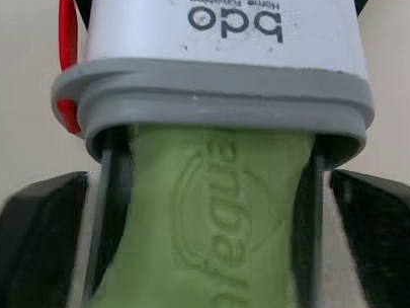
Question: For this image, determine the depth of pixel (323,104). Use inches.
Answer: 3.0

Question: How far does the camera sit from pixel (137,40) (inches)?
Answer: 3.0

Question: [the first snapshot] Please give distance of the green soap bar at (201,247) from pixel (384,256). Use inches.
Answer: 1.5

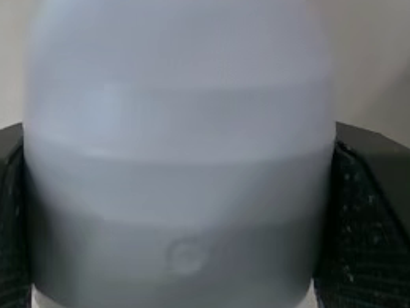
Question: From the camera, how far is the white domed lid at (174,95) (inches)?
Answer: 2.9

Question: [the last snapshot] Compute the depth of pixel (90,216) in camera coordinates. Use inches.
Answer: 2.9

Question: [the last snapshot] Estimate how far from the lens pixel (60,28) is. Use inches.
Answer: 3.0

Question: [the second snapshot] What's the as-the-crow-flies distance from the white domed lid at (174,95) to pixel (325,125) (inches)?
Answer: 0.9

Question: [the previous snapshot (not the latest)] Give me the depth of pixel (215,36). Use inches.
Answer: 3.1

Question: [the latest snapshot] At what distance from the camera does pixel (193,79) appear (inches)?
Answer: 2.9

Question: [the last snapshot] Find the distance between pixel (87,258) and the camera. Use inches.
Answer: 3.0

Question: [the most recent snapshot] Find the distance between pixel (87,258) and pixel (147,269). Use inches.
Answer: 0.3

